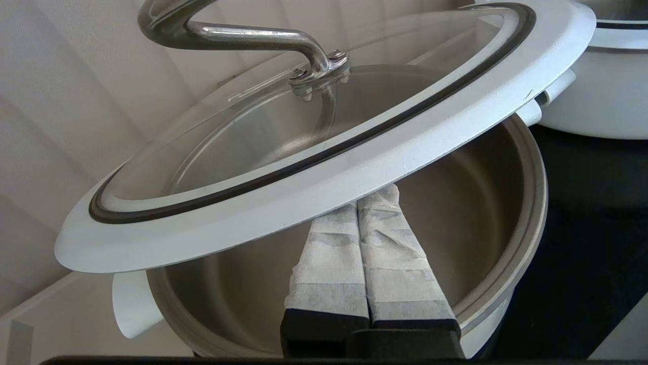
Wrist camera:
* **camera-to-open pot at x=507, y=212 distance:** 25.3cm
